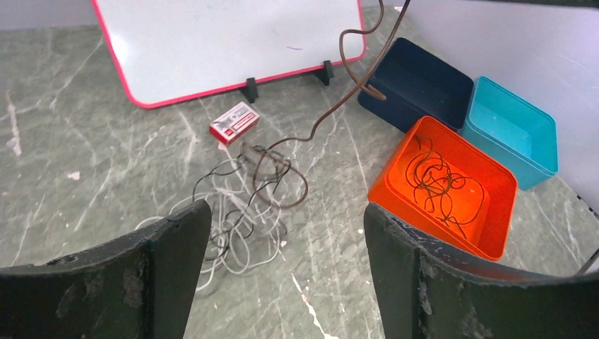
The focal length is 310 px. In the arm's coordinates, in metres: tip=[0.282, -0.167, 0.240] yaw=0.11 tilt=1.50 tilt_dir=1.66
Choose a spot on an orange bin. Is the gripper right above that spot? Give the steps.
Orange bin: pixel (443, 186)
Where the gripper would land: (235, 303)
Error right in the image ≈ 0.318 m
Error up in the image ≈ 0.200 m
Image right, in the arm's axes = (cos(yaw), sin(yaw)) = (cos(0.11), sin(0.11)) = (0.994, 0.110)
Image up, in the arm's axes = (-sin(yaw), cos(yaw)) = (-0.110, 0.994)
Move = error right × image right + error up × image up = 0.318 × (0.994, 0.110) + 0.200 × (-0.110, 0.994) = (0.294, 0.234) m
New position = tip + move = (0.282, -0.167) + (0.294, 0.234) = (0.576, 0.067) m
Distance to move = √(0.294² + 0.234²) = 0.376 m
Lined up (within 0.02 m)? 0.376 ≥ 0.02, so no
